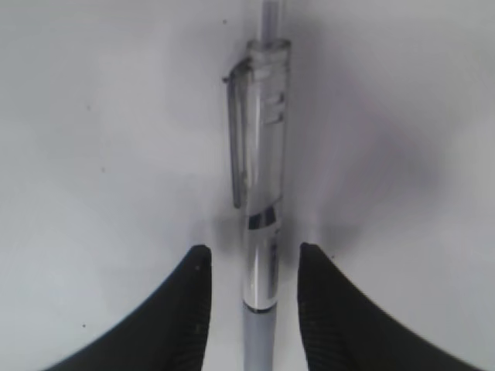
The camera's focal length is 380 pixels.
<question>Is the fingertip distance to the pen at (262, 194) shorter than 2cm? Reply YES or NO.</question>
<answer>NO.</answer>
